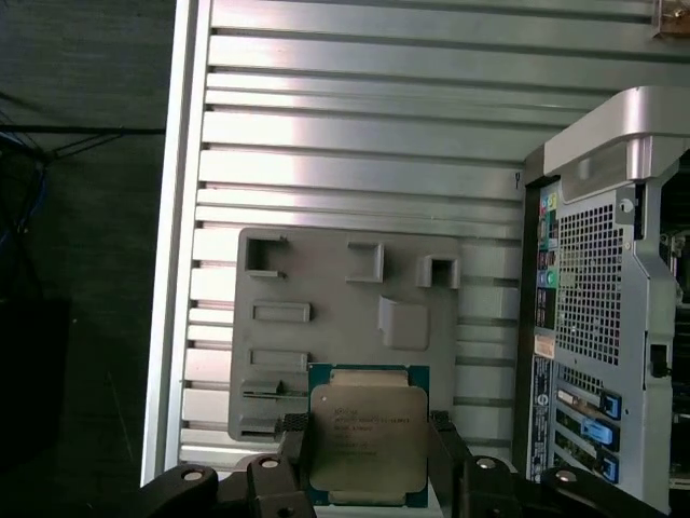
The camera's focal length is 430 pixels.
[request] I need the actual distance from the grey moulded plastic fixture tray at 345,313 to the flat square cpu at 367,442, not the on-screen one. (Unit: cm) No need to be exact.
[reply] 27 centimeters
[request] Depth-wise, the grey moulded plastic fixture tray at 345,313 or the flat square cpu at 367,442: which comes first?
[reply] The flat square cpu
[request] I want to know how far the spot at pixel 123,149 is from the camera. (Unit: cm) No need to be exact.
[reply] 129 centimeters
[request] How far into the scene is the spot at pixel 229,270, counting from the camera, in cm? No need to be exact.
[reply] 43 centimeters
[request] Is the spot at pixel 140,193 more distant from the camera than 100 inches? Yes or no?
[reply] No
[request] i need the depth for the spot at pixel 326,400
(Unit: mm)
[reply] 154 millimeters
